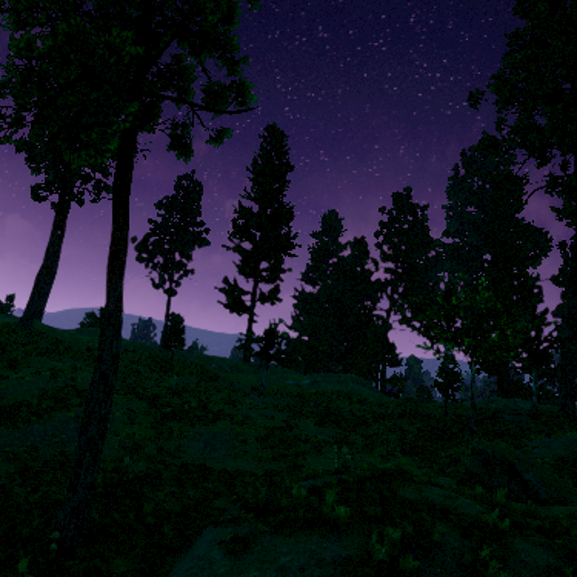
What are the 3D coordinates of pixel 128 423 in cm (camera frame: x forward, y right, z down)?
(2033, -666, 548)

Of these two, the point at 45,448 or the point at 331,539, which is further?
the point at 45,448

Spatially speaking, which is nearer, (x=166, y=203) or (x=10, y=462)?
(x=10, y=462)

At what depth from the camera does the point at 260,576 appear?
7.91 meters

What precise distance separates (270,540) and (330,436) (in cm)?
1672

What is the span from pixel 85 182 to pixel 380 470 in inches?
1860

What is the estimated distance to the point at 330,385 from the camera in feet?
135

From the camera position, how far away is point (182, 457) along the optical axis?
1896 centimetres

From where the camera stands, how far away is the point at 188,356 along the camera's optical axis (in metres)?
41.0

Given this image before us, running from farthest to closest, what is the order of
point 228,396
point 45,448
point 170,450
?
point 228,396 > point 170,450 > point 45,448

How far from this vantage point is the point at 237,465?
1874 cm

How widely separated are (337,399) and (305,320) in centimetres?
2492

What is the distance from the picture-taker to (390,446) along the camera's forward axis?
2433 cm

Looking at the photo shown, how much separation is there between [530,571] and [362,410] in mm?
22448

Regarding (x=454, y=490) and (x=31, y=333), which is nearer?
(x=454, y=490)

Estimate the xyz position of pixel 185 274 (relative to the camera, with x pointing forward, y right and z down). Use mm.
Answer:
(58242, -12531, -1841)

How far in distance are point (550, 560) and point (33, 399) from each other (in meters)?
20.1

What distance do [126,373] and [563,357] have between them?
28844 mm

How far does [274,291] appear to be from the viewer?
5006 cm

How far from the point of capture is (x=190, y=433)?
68.3 ft

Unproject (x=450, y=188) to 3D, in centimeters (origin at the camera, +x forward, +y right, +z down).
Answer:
(7829, 2424, -1578)

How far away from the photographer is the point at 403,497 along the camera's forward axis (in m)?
10.8

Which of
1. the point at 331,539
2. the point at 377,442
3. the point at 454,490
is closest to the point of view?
the point at 331,539
